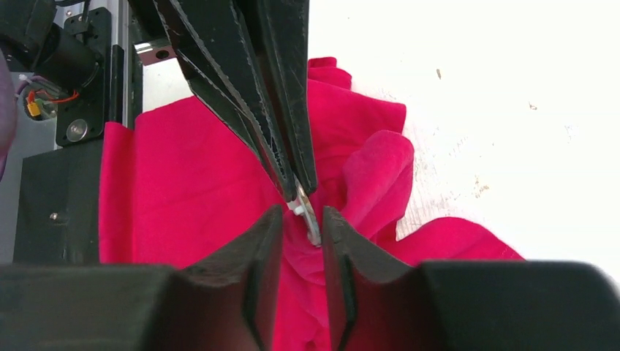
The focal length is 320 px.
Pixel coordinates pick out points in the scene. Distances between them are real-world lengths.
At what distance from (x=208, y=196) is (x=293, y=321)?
154 millimetres

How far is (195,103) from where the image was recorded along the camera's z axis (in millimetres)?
371

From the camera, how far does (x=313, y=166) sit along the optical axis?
0.435 feet

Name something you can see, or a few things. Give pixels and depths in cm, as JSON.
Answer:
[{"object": "brooch", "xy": [309, 216], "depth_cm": 13.9}]

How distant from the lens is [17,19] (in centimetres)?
30.3

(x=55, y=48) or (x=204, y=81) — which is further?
(x=55, y=48)

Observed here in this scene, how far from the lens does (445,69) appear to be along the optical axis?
0.33 m

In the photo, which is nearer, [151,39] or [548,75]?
[151,39]

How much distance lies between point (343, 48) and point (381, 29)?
0.05 m

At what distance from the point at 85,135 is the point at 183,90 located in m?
0.13

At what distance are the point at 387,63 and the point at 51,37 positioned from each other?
14.77 inches

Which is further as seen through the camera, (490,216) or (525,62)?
(525,62)

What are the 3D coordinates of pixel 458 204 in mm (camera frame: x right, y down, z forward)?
(139, 27, 291)

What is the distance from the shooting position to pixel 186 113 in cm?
37.0

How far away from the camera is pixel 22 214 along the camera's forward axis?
380 millimetres

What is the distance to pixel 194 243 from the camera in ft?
1.08

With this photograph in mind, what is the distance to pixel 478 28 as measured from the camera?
331mm

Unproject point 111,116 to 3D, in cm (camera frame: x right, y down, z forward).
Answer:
(-24.1, -7.2, 38.7)
